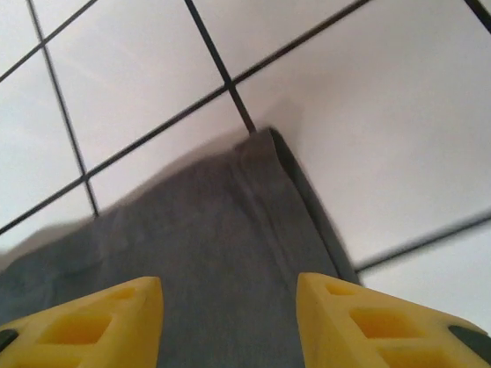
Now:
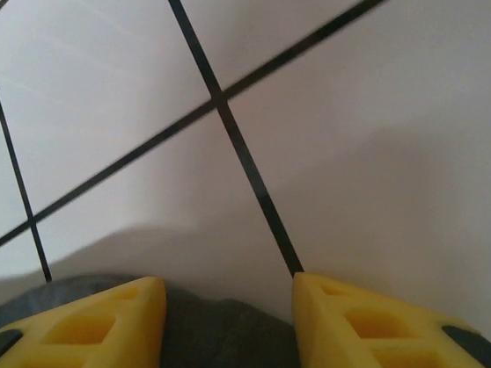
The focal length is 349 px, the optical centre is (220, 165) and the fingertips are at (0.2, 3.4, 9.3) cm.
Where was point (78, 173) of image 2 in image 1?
[125, 139]
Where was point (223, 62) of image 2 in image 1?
[232, 59]
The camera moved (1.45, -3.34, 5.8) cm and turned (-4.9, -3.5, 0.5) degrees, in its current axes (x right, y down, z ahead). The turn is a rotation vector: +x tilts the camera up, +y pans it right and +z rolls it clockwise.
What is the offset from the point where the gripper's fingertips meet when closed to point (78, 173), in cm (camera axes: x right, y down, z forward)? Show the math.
Match in image 1: (125, 139)
Lens distortion: small
Without the rotation = (125, 139) rotated by (4.9, 3.5, -0.5) degrees = (146, 110)
Parallax in x = 146 - 78 = 68 px
Pixels from centre = 146 - 220 = -74 px
Depth = (focal length · move right - pixels from centre · move ahead) / parallax = (349 · 1.45 - (-74) · 5.8) / 68 = (506.05 - (-429.2)) / 68 = 935.25 / 68 = 13.8 cm
Right of the camera = (x - centre x) · depth / focal length = (78 - 220) · 13.8 / 349 = -5.6 cm
Down from the camera = (y - centre y) · depth / focal length = (173 - 165) · 13.8 / 349 = 0.3 cm
Offset = (right, down, depth) - fingertips = (-5.6, 0.3, 13.8) - (0.2, 3.4, 9.3) = (-5.8, -3.1, 4.5) cm
If I closed now, would that point be between the fingertips? no
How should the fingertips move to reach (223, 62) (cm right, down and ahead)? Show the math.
Match in image 1: (232, 59)
Lens distortion: small
Without the rotation = (232, 59) rotated by (4.9, 3.5, -0.5) degrees = (253, 25)
Parallax in y = 25 - 62 = -37 px
Pixels from centre = 25 - 165 = -140 px
Depth = (focal length · move down - pixels from centre · move ahead) / parallax = (349 · (-3.34) - (-140) · 5.8) / (-37) = (-1165.66 - (-812)) / (-37) = -353.66 / (-37) = 9.6 cm
Right of the camera = (x - centre x) · depth / focal length = (223 - 220) · 9.6 / 349 = 0.1 cm
Down from the camera = (y - centre y) · depth / focal length = (62 - 165) · 9.6 / 349 = -2.8 cm
Offset = (right, down, depth) - fingertips = (0.1, -2.8, 9.6) - (0.2, 3.4, 9.3) = (-0.1, -6.2, 0.3) cm
If I closed now, would that point be between the fingertips? no
